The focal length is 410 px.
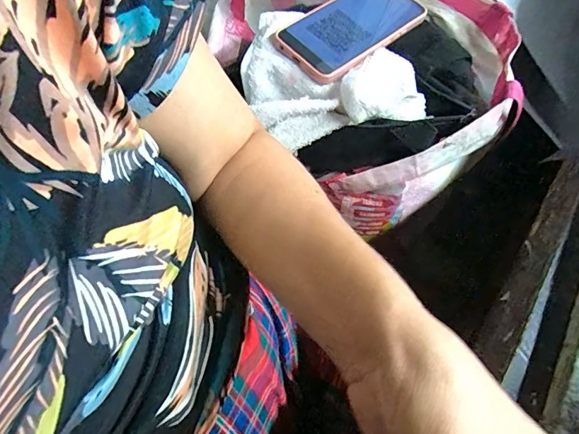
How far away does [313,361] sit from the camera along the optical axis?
44.1 cm

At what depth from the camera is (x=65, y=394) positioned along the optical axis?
0.205m

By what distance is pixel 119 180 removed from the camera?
0.215m

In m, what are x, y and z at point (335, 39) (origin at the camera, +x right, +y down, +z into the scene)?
(0.047, -0.178, 0.407)

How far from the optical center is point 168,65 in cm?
21.6

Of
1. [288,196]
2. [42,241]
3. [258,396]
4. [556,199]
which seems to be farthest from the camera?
[556,199]

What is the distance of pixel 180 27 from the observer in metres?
0.213

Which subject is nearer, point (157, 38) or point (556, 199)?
point (157, 38)

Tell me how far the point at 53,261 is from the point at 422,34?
41.8cm

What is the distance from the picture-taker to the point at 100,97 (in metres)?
0.197

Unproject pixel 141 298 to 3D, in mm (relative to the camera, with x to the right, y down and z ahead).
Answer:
(-80, 44, 222)

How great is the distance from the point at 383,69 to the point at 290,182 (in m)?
0.196

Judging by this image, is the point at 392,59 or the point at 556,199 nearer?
the point at 556,199

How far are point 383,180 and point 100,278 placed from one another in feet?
0.886

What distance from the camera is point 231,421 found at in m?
0.299

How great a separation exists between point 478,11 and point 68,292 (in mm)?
489

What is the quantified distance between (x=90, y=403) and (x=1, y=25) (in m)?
0.185

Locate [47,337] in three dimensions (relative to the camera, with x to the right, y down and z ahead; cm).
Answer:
(-11.6, 5.8, 19.9)

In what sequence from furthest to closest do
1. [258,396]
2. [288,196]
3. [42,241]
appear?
[258,396], [288,196], [42,241]

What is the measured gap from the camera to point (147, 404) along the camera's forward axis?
9.30 inches

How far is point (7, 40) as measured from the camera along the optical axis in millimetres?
152

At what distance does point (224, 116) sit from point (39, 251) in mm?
140

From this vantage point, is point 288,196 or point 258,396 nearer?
point 288,196
